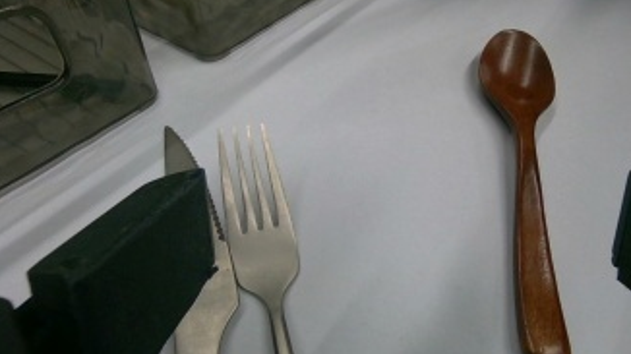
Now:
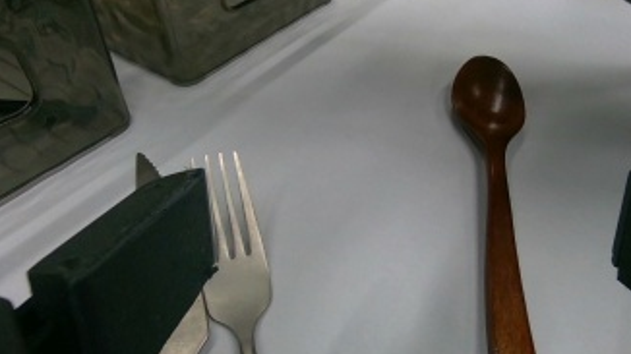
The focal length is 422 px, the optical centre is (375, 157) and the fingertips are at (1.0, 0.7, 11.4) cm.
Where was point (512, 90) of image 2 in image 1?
[541, 65]
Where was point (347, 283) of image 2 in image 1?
[374, 256]
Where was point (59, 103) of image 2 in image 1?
[87, 77]
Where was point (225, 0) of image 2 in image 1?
out of view
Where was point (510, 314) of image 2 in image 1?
[539, 289]
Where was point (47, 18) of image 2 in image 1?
out of view
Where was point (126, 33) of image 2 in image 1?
[152, 8]
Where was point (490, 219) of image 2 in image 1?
[519, 195]
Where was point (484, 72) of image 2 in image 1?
[513, 46]
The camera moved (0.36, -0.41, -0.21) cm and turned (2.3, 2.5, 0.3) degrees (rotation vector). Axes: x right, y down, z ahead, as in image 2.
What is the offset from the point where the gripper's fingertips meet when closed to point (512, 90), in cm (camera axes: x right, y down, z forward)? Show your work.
In image 1: (541, 65)
Lens distortion: small
With the camera's turn undone = (541, 65) rotated by (-2.3, -2.5, -0.3) degrees = (518, 83)
Disparity in y = 83 - 90 = -7 px, too small to triangulate
Depth by eye ≈ 23.4 cm
Right of the camera = (x - centre x) · depth / focal length = (512 - 375) · 23.4 / 422 = 7.6 cm
Down from the camera = (y - centre y) · depth / focal length = (90 - 157) · 23.4 / 422 = -3.7 cm
From the fingertips = (right, down, depth) - fingertips = (7.6, -3.7, 23.4) - (1.0, 0.7, 11.4) = (6.6, -4.4, 12.0) cm
Between the fingers? no
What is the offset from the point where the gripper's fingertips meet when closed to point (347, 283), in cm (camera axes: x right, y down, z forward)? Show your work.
In image 1: (374, 256)
Lens distortion: small
With the camera's turn undone = (374, 256) rotated by (-2.3, -2.5, -0.3) degrees = (356, 274)
Disparity in x = 356 - 347 = 9 px, too small to triangulate
Depth by eye ≈ 16.1 cm
Right of the camera = (x - centre x) · depth / focal length = (347 - 375) · 16.1 / 422 = -1.1 cm
Down from the camera = (y - centre y) · depth / focal length = (283 - 157) · 16.1 / 422 = 4.8 cm
From the fingertips = (right, down, depth) - fingertips = (-1.1, 4.8, 16.1) - (1.0, 0.7, 11.4) = (-2.1, 4.1, 4.7) cm
Between the fingers? no
